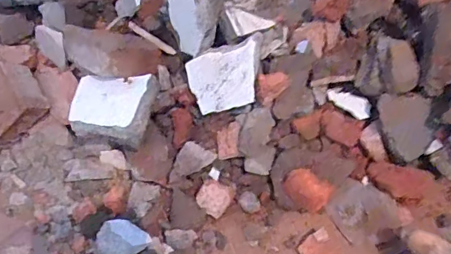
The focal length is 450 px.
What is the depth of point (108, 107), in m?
0.557
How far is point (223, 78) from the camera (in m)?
0.590
